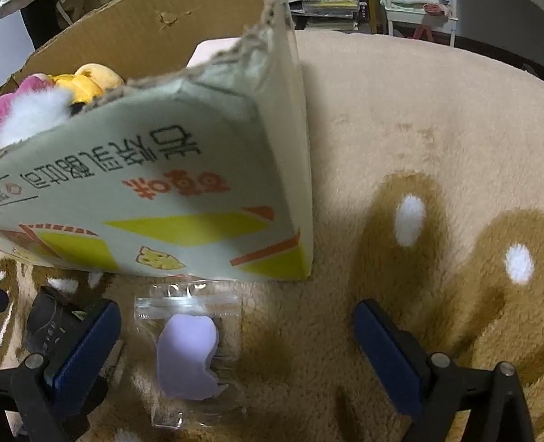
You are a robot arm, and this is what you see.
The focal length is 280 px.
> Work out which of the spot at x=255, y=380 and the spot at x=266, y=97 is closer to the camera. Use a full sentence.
Of the spot at x=255, y=380 and the spot at x=266, y=97, nearest the camera position is the spot at x=266, y=97.
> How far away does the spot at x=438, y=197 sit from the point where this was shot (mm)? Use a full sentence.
The camera is separated from the spot at x=438, y=197 by 131 millimeters.
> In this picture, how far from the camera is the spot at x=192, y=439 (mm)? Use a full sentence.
The z-distance from the camera to the spot at x=192, y=439 is 100 millimeters.
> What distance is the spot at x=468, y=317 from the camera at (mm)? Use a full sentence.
Along the camera's viewing axis, the spot at x=468, y=317 is 100 millimeters out.
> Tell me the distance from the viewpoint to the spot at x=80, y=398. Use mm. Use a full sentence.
From the lens, the spot at x=80, y=398 is about 57 millimeters away.
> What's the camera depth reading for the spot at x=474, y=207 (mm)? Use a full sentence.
The range from the camera to the spot at x=474, y=207 is 123 millimeters.
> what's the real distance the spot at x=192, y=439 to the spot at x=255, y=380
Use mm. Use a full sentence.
The segment joining the spot at x=192, y=439 and the spot at x=255, y=380 has a length of 46 millimeters.
